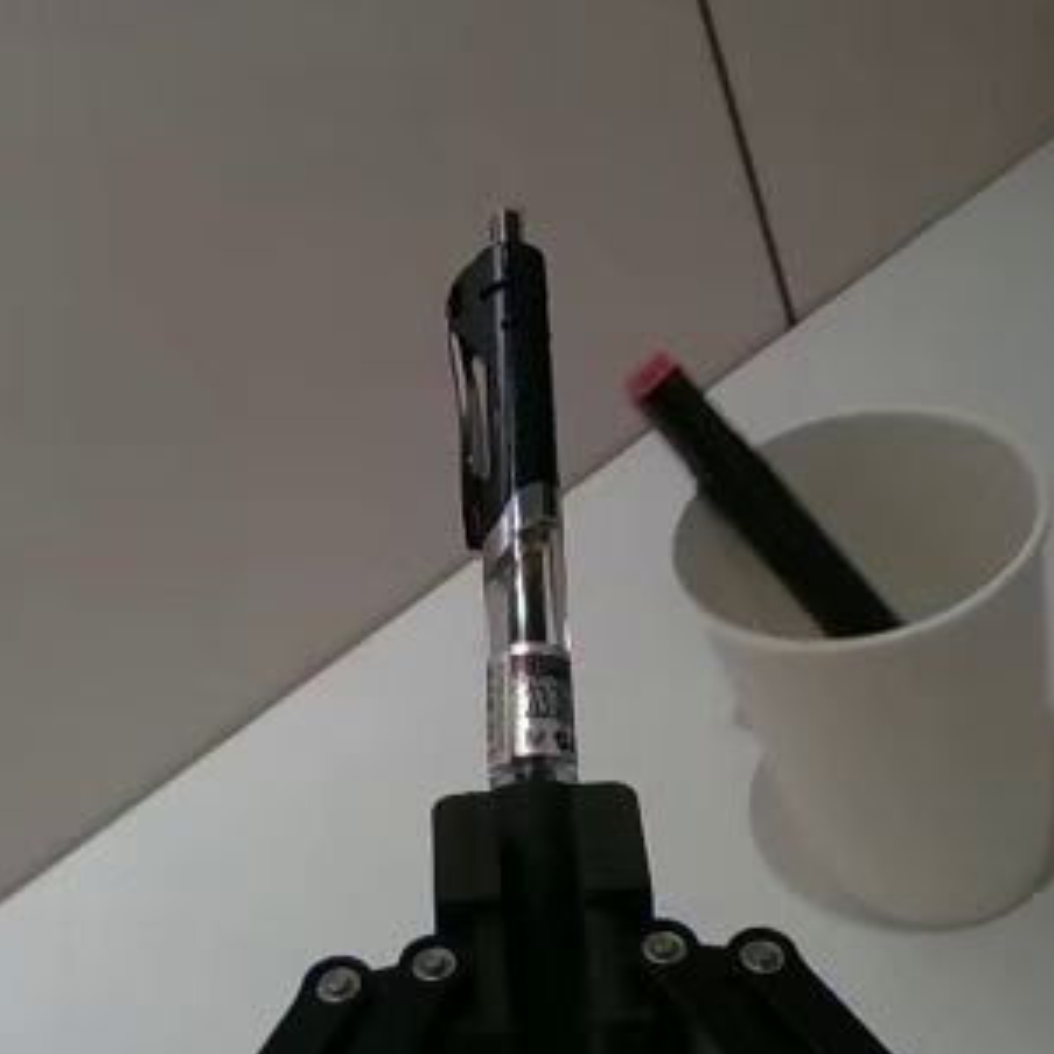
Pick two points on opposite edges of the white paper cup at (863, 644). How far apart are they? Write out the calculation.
Real size ≈ 12.7 cm
Edges: (858, 415), (870, 908)
Size in pixels = √((870 − 858)² + (908 − 415)²) = 493 px
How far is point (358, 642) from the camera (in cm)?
53.3
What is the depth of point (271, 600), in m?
0.510
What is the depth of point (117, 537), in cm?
47.0
